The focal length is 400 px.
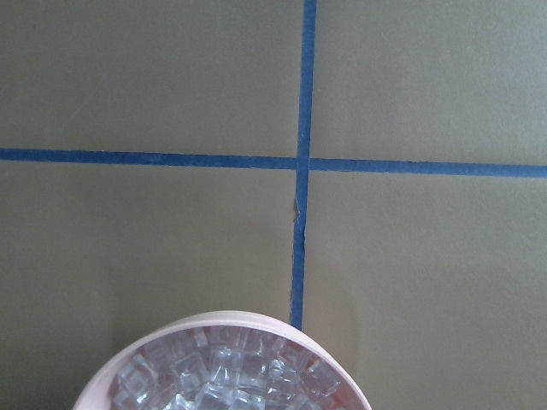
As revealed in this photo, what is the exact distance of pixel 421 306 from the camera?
0.334 meters

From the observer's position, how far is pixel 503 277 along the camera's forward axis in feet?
1.088

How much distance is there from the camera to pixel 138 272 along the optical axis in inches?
13.00

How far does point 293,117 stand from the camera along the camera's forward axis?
321mm

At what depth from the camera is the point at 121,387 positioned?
10.97 inches

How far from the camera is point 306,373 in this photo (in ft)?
0.934

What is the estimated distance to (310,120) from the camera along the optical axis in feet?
1.053

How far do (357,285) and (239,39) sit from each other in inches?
8.79

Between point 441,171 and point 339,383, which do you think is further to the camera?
point 441,171

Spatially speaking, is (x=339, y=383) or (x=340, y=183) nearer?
(x=339, y=383)

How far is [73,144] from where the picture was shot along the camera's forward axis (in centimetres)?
32.2

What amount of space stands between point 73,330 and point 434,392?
12.29 inches

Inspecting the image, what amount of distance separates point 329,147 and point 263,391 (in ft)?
0.627

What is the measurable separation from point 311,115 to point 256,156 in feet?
0.182

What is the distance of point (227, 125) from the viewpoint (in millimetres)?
321

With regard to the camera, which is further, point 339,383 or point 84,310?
point 84,310

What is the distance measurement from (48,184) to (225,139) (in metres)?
0.151

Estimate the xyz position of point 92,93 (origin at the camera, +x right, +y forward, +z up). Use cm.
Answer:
(-14.7, 31.9, 8.9)

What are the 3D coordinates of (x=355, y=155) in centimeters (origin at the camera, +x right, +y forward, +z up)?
(6.7, 32.3, 3.9)

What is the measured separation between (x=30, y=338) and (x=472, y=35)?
0.443m

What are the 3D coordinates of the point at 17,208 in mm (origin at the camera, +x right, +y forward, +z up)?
(-213, 326, -4)
